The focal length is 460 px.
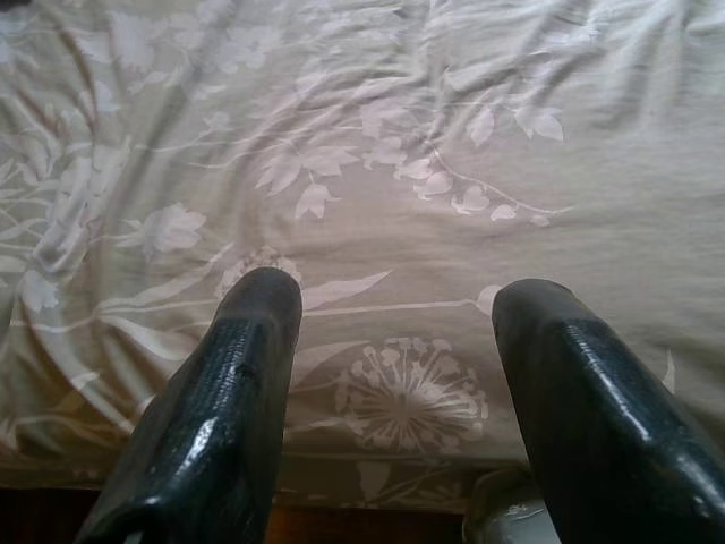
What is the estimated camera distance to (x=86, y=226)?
329 millimetres

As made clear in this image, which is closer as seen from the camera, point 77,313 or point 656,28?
point 77,313

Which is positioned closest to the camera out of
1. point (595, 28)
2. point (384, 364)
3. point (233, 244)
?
point (384, 364)

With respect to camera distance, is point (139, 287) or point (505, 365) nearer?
point (505, 365)

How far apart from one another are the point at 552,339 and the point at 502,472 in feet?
0.851

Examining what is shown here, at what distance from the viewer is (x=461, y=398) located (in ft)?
0.863

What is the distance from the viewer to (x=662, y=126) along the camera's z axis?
31.5 cm

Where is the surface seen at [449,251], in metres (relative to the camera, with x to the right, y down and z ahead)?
(0.055, -0.013, 0.292)

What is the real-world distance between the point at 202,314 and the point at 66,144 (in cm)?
21.1

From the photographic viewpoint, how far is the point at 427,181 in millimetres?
320

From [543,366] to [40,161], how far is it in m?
0.427

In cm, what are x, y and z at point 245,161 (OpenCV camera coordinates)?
(-8.9, -8.4, 35.0)

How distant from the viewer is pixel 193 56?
0.418 meters

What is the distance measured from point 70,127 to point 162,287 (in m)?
0.194

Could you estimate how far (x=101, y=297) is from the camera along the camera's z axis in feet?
0.985

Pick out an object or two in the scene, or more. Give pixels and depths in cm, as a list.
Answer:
- flowered beige sheet (375,170): 33.1 cm

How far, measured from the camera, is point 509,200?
303mm

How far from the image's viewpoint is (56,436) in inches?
11.60
